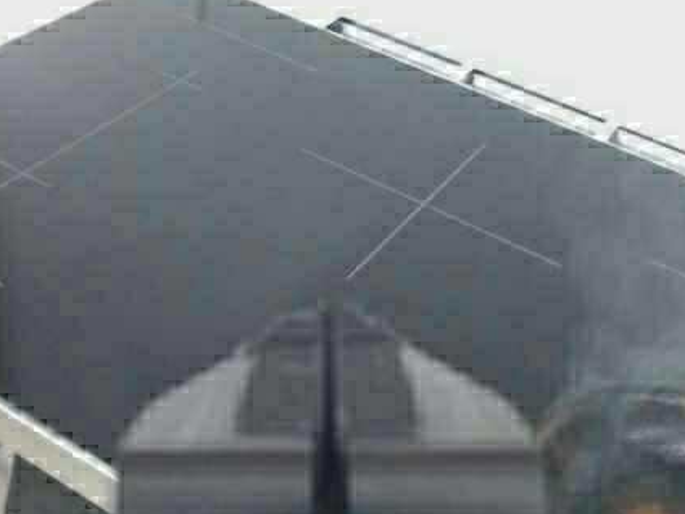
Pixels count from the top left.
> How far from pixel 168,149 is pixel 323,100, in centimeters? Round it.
Close to 15 cm.
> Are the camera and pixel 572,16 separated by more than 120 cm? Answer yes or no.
No.
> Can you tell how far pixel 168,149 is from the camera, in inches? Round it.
The depth is 33 in.
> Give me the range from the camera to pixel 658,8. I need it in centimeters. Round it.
About 89 cm.
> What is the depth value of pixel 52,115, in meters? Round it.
I'd estimate 0.85 m.
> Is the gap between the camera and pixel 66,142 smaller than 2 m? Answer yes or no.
Yes.
